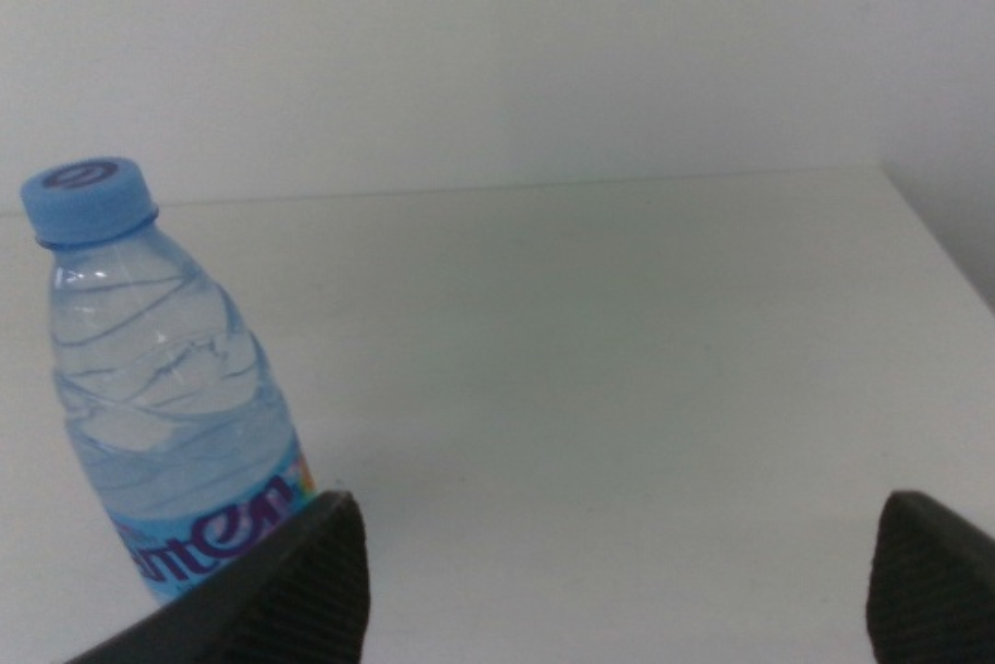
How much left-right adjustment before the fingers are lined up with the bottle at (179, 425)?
Left 12.5 cm
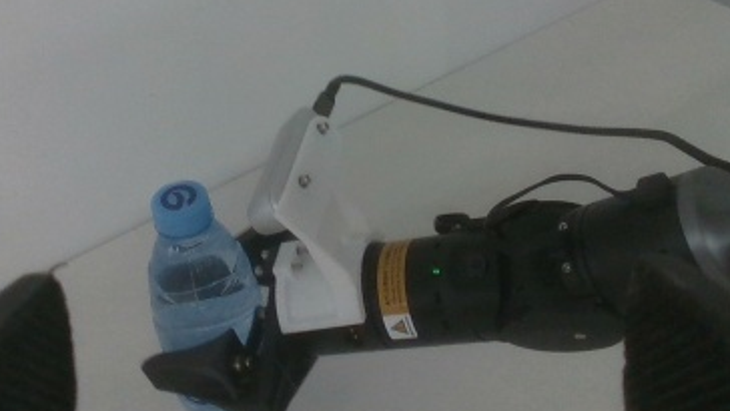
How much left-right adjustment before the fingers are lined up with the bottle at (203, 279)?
Left 6.6 cm
